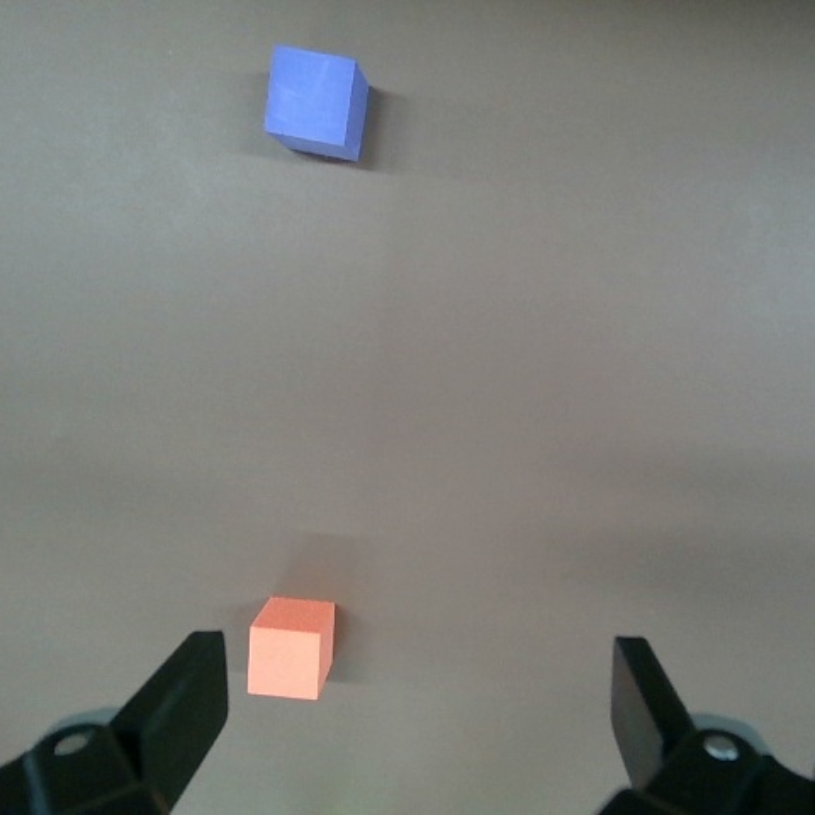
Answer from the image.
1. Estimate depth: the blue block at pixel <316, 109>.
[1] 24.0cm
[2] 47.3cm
[2] 47.3cm
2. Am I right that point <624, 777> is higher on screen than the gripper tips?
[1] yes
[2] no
[2] no
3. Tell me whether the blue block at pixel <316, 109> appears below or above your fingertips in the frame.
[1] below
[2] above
[2] above
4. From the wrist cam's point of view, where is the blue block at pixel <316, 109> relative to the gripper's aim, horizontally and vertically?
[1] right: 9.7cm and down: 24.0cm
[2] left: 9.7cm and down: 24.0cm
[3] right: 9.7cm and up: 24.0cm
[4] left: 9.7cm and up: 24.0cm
[4] left: 9.7cm and up: 24.0cm
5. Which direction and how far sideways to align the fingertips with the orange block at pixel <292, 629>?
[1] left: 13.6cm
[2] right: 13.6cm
[1] left: 13.6cm
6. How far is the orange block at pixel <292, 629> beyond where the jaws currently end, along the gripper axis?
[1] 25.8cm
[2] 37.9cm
[2] 37.9cm
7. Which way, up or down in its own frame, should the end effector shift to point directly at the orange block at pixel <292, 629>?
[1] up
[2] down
[2] down
